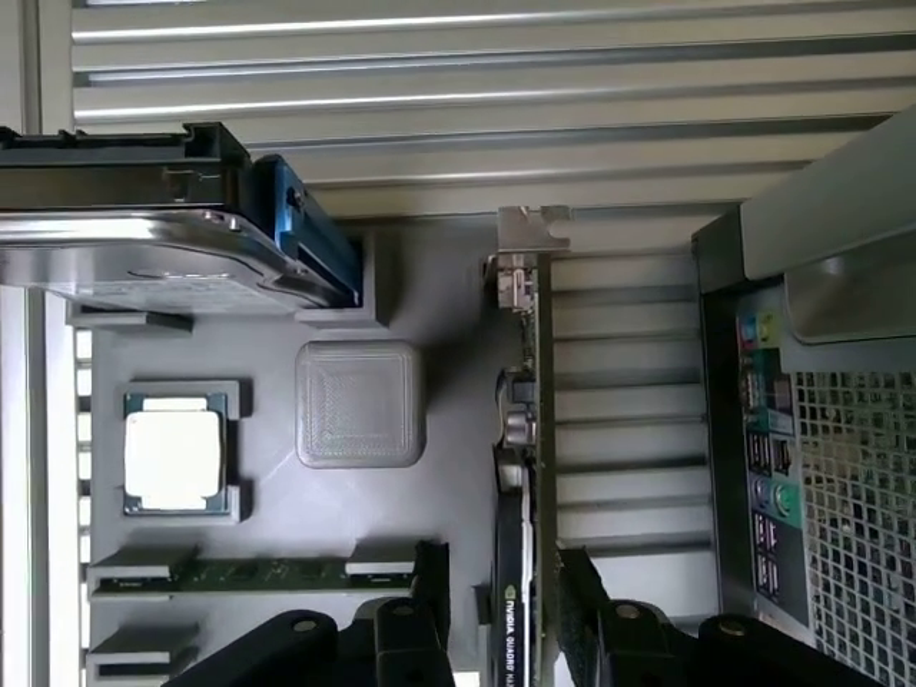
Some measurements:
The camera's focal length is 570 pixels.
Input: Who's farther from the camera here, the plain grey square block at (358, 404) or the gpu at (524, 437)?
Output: the gpu
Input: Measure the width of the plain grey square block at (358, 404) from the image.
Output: approximately 28 mm
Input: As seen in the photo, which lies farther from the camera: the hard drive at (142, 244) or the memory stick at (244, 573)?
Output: the memory stick
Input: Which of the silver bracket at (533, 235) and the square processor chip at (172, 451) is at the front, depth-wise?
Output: the silver bracket
